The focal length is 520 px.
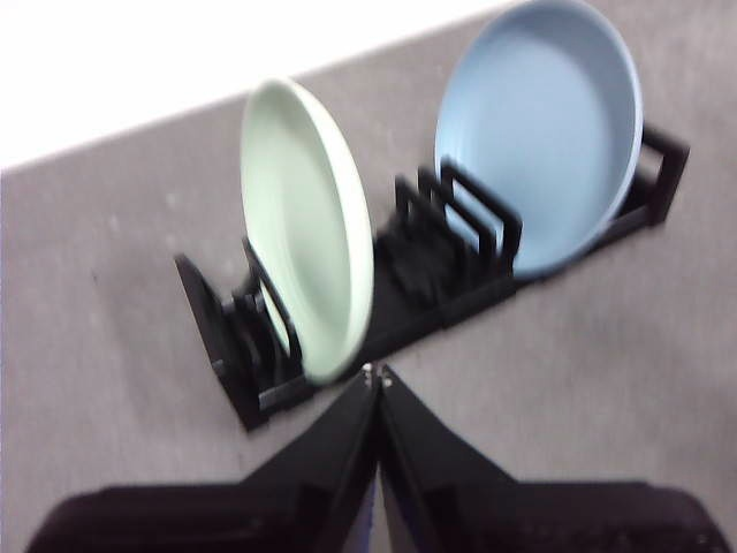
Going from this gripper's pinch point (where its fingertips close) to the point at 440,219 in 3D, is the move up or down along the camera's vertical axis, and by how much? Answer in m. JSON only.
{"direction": "up", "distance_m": 0.073}

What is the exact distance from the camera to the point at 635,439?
347 mm

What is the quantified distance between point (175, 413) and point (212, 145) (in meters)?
0.387

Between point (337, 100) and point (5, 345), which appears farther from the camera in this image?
point (337, 100)

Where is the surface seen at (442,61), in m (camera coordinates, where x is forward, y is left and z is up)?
(0.756, -0.094, 0.311)

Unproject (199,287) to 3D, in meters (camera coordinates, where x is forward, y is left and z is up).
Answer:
(0.394, 0.133, -0.008)

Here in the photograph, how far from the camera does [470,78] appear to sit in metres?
0.472

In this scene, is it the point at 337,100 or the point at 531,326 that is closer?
the point at 531,326

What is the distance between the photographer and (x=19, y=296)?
523 millimetres

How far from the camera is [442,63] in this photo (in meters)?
0.750

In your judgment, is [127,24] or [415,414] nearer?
[415,414]

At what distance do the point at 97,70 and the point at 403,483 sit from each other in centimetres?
74.7

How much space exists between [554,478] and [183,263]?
30.8cm

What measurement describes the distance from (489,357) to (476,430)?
0.207ft

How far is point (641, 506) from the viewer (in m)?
0.054

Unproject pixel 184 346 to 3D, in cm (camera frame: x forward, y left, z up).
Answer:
(45.6, 16.7, -6.0)

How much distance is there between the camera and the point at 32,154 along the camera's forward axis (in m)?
0.690

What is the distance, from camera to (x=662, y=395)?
366 mm

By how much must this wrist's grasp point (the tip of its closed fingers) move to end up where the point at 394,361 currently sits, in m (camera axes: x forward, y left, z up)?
(0.286, -0.014, -0.041)

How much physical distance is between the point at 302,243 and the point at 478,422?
0.187m

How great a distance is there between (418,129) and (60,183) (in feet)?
1.484

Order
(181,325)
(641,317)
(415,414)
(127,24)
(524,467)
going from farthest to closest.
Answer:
(127,24) > (181,325) > (641,317) > (524,467) > (415,414)

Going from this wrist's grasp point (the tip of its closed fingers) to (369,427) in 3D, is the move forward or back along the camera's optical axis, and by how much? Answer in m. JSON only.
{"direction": "back", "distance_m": 0.027}

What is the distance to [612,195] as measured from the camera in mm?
390

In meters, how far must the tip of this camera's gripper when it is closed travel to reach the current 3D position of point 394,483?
0.036

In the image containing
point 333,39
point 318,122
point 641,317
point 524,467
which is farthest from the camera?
point 333,39

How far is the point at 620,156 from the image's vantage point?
0.386m
